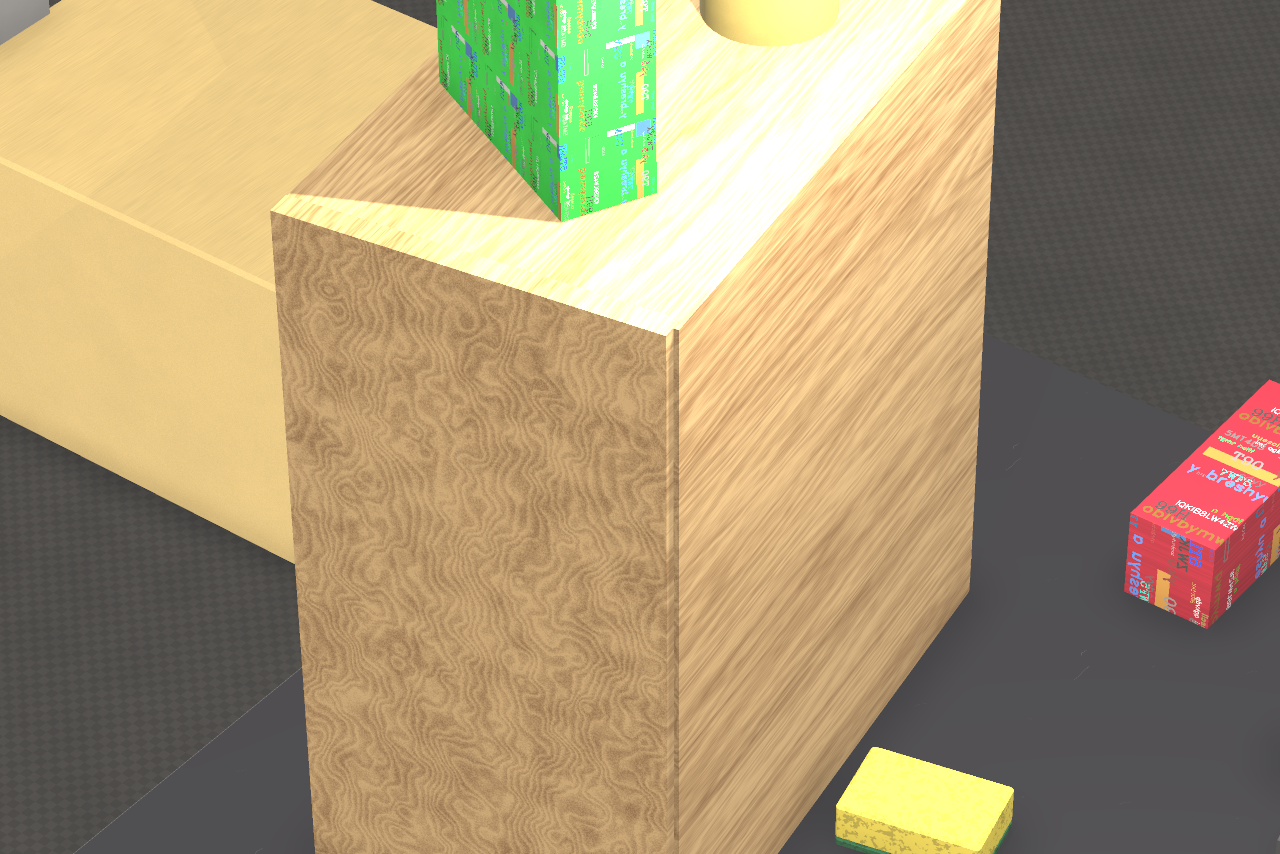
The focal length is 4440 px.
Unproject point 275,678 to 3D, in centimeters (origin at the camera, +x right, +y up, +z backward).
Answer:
(-32.9, -22.7, -401.5)

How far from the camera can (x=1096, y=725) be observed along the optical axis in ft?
10.024

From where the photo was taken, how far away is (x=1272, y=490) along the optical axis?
3.138 metres

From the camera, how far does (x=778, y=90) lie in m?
2.721

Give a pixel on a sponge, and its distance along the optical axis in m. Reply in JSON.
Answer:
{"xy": [921, 809], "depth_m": 2.939}

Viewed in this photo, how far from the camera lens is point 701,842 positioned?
110.91 inches

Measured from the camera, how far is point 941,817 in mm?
2933

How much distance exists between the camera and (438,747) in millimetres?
2826

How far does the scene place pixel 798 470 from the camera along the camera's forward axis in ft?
9.109

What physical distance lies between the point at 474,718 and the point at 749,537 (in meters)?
0.215

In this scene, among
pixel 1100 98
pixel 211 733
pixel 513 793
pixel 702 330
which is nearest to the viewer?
pixel 702 330

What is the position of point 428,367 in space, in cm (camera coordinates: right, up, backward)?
(-12.5, 3.5, -263.4)

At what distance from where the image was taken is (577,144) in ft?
8.479

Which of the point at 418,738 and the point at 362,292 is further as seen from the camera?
the point at 418,738

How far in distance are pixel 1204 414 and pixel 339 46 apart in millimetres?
908

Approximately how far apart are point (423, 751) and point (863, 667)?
13.30 inches

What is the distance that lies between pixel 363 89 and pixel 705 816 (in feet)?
4.971

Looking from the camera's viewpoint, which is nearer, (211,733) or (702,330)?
(702,330)
